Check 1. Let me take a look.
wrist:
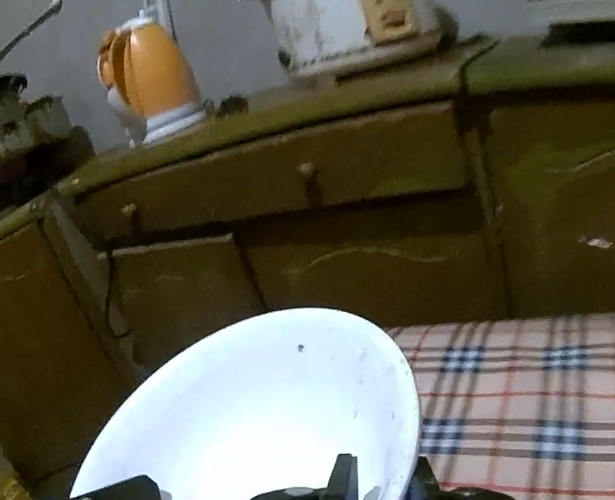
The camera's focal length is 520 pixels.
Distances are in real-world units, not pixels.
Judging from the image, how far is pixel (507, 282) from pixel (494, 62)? 0.270 meters
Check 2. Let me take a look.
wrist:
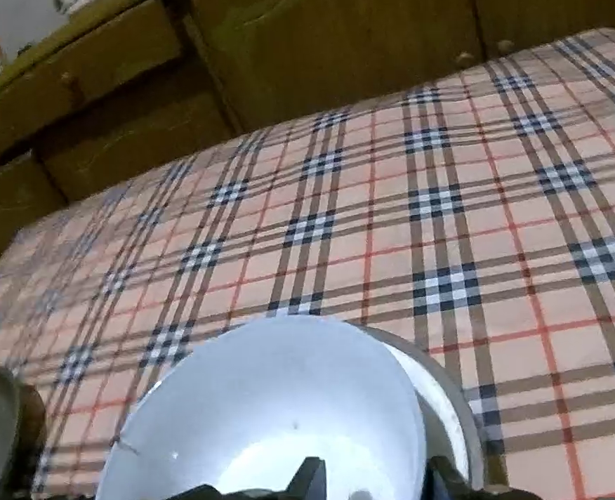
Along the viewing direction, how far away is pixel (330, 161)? 0.479 meters
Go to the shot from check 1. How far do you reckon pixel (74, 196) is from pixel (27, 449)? 0.584 meters
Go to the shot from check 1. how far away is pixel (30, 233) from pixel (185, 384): 0.851 meters
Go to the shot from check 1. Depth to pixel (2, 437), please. 0.988 meters
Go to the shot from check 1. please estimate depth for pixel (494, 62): 0.514 meters
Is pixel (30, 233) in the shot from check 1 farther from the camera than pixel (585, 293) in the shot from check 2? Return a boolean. True
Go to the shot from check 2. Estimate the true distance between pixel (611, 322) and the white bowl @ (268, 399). 0.174 meters
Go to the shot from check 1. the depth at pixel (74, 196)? 0.909 meters
